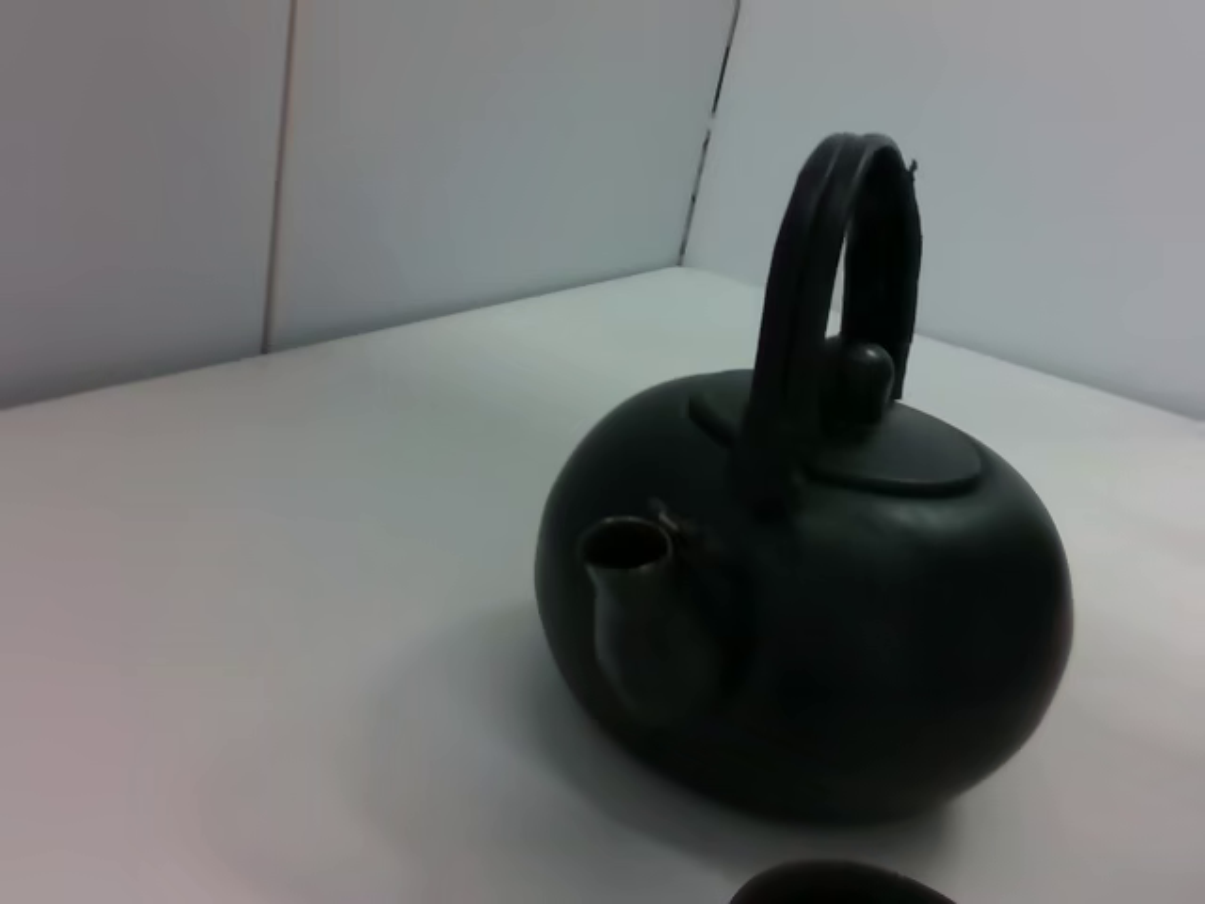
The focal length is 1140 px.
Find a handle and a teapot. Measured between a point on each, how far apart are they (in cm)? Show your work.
Handle: at (855, 198), depth ≈ 25.6 cm
Teapot: at (804, 588), depth ≈ 24.3 cm
Offset across the image ≈ 8.6 cm
Depth offset = 25.6 - 24.3 = 1.3 cm
Straight-line distance = √(offset across the image² + depth offset²) = √(8.6² + 1.3²) = 8.7 cm
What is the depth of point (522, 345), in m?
0.60
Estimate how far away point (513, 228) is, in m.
0.65
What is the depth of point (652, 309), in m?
0.71
